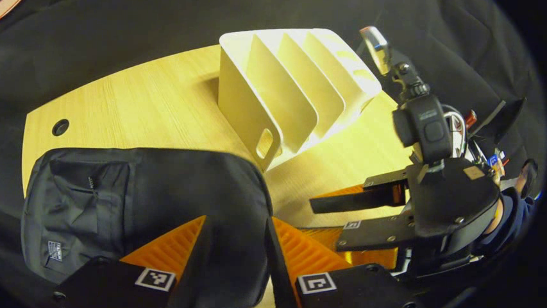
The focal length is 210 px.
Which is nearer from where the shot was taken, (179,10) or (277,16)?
(179,10)

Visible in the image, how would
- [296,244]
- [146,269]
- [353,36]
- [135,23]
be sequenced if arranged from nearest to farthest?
1. [146,269]
2. [296,244]
3. [135,23]
4. [353,36]

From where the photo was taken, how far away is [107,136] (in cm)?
34.7

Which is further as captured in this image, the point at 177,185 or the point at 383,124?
the point at 383,124

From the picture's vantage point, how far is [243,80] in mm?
317

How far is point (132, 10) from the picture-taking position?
0.924 ft

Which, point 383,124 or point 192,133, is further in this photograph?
point 383,124

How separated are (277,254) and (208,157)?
0.927ft

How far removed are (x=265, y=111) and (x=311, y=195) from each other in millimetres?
225

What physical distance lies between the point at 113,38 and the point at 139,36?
0.252 ft

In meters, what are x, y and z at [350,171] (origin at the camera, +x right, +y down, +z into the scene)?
(0.192, 0.050, 0.484)

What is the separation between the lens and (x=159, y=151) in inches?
12.92

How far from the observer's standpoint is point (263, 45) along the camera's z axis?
36.2 centimetres

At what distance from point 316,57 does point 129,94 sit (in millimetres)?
509

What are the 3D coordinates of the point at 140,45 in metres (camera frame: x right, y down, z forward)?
(-0.357, -0.344, 0.408)

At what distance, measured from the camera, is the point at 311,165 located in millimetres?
459

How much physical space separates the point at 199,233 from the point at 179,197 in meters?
0.20

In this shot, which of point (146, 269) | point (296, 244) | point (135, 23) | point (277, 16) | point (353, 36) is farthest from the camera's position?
point (353, 36)

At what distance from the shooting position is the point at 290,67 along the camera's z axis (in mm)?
450

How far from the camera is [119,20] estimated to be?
0.28 m

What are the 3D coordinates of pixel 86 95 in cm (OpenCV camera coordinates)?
(-51.6, -18.4, 37.3)

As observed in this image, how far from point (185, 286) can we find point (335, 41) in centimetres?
63.0

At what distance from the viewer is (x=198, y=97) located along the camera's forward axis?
472 millimetres
